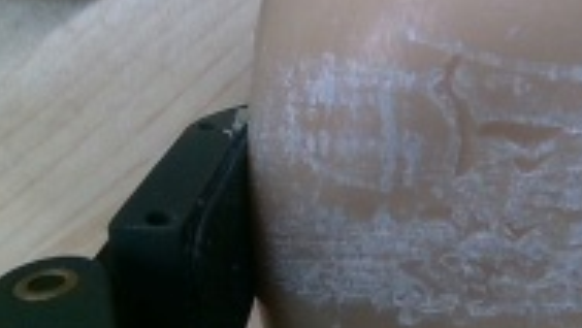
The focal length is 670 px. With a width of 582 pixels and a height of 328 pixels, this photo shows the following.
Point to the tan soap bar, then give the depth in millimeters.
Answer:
(478,131), 67 millimeters

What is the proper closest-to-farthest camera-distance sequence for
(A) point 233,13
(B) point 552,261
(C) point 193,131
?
(B) point 552,261 < (C) point 193,131 < (A) point 233,13

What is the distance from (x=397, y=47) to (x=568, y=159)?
2.1cm

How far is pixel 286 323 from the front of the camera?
0.082 metres

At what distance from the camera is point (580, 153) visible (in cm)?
6.6

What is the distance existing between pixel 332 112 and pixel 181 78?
0.249 ft

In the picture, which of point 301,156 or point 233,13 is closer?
point 301,156

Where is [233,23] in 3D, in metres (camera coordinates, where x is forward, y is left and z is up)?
(0.137, 0.011, 0.028)

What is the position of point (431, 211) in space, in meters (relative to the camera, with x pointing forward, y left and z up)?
(0.070, -0.015, -0.005)

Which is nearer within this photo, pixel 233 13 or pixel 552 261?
pixel 552 261

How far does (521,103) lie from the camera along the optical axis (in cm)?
6.5

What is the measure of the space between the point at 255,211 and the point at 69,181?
0.079 meters

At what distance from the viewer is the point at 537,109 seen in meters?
0.065

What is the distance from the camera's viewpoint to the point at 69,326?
6.6 centimetres

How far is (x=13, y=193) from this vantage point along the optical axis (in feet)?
0.498

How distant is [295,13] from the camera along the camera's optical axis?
0.240ft

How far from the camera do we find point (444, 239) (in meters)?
0.071

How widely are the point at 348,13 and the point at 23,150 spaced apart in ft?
0.333
